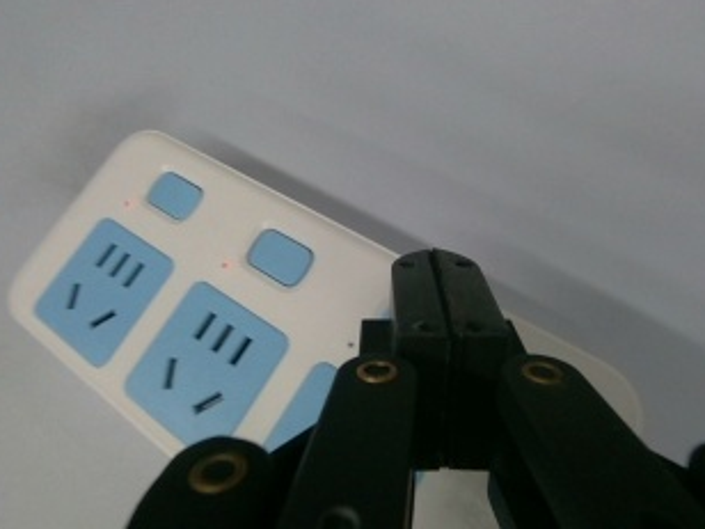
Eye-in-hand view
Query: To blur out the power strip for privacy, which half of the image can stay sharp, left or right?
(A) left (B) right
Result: (B) right
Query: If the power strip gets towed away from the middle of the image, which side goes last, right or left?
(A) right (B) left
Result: (A) right
